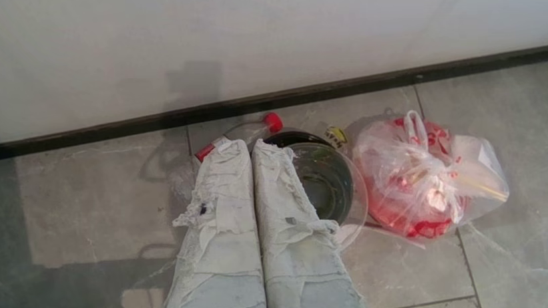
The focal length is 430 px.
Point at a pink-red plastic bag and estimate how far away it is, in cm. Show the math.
Position in the image: (431, 170)
Edges: (367, 191), (493, 152)
Size in pixels = √((493 - 367)² + (191 - 152)²) = 132 px
Real size ≈ 18.8 cm
Depth = focal length × real size / size in pixels = 430 × 18.8 / 132 = 61.2 cm
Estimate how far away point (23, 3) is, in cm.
42.5
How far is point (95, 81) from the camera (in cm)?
59.5
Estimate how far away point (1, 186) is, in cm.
75.6
